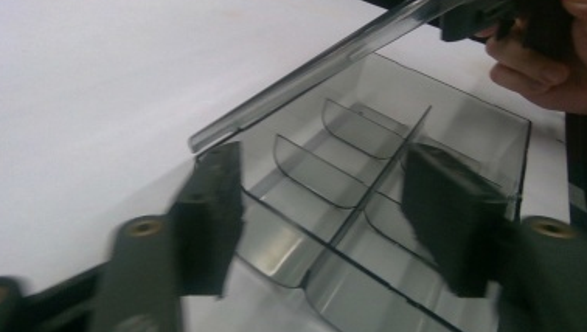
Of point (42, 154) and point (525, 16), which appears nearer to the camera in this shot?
point (42, 154)

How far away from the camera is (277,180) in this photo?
199mm

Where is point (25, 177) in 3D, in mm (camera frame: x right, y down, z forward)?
(-136, 6, 167)

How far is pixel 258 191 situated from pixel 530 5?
0.720ft

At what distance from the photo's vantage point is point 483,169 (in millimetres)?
245

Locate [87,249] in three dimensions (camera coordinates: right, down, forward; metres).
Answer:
(-0.090, 0.036, 0.146)

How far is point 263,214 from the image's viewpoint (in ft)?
0.58

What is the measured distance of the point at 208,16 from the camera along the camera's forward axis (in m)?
0.37

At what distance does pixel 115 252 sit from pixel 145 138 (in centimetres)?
15.7

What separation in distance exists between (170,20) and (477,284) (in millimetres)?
365

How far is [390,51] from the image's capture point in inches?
15.62

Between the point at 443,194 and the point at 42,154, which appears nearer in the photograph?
the point at 443,194

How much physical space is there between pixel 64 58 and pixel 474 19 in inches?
11.68

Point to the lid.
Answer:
(325, 53)

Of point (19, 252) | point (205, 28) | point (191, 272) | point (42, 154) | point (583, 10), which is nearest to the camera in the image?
point (191, 272)

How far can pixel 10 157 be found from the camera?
6.87 inches

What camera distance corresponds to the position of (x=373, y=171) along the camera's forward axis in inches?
8.77

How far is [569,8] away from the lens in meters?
0.21
